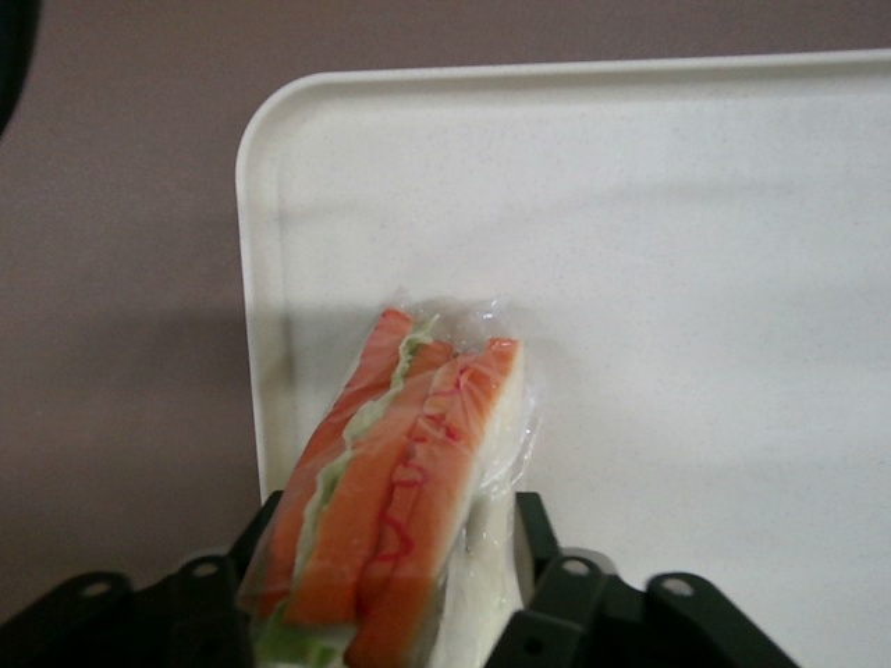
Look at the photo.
Wrist-cam up/down from the tool axis toward the wrapped sandwich at (405, 489) ... up
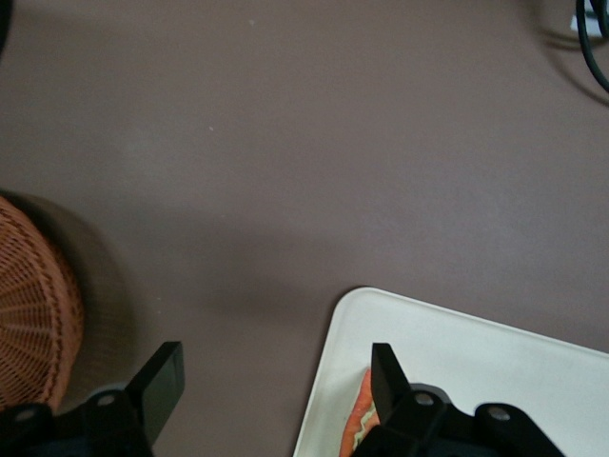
Wrist-cam up/down from the tool axis toward the sandwich at (360, 425) ... down
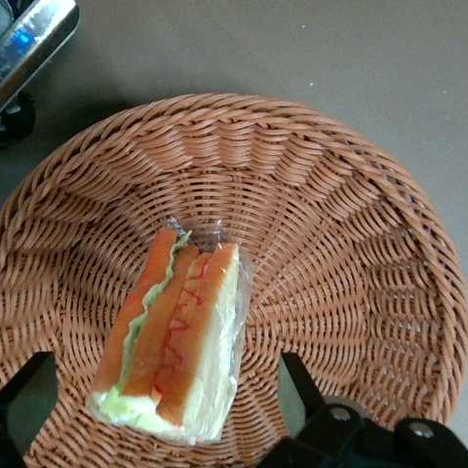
Wrist-cam up/down from the tool axis toward the basket at (352, 253) ... up
